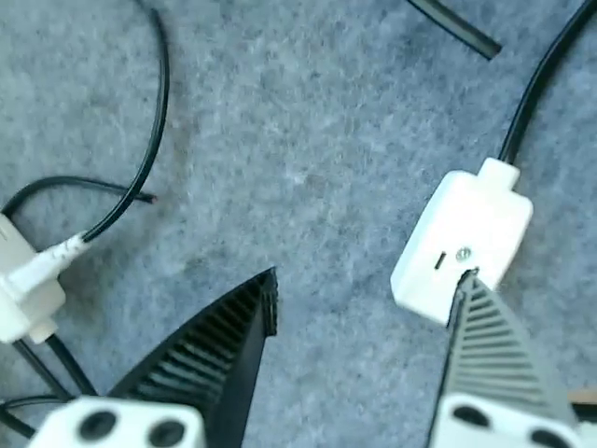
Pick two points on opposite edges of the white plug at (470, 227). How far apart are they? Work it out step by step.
Actual size ~ 5.7 cm
Edges: (427, 316), (503, 163)
Size in the image = sqrt((503 - 427)**2 + (316 - 163)**2) = 171 px
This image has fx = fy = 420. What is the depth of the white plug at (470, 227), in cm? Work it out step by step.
Distance = focal length * actual size / size in the image = 420 * 5.7 / 171 = 14.0 cm
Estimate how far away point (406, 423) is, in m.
0.186
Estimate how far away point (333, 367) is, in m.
0.185
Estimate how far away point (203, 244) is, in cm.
17.9
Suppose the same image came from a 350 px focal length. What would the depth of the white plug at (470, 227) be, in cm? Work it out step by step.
Distance = focal length * actual size / size in the image = 350 * 5.7 / 171 = 11.7 cm
